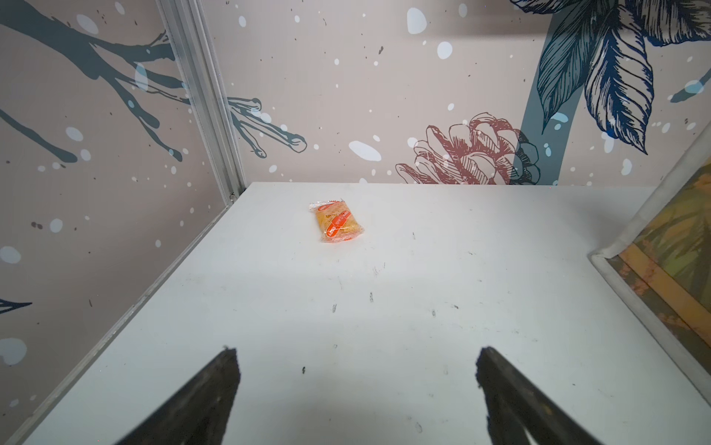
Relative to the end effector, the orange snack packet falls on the left.
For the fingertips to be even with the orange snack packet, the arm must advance 0.24 m.
